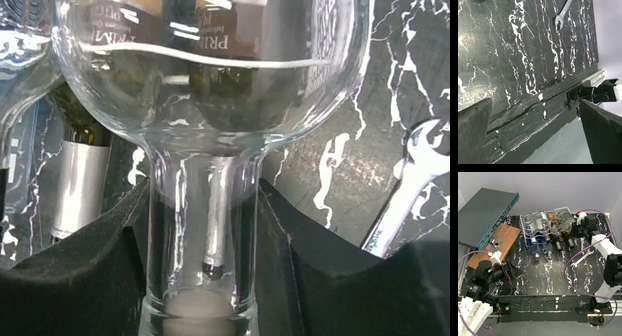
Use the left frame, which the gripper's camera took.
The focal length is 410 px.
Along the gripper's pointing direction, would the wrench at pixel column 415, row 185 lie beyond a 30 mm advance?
Yes.
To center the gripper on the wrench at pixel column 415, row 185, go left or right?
Right.
